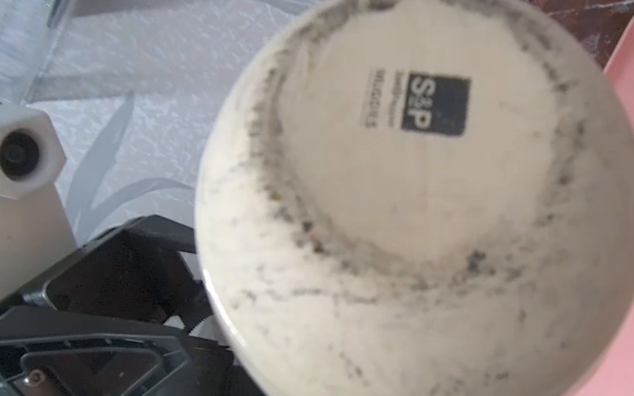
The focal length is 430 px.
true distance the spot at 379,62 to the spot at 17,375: 8.1 in
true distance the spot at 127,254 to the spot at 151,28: 18.7 in
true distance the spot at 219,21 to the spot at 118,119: 7.5 in
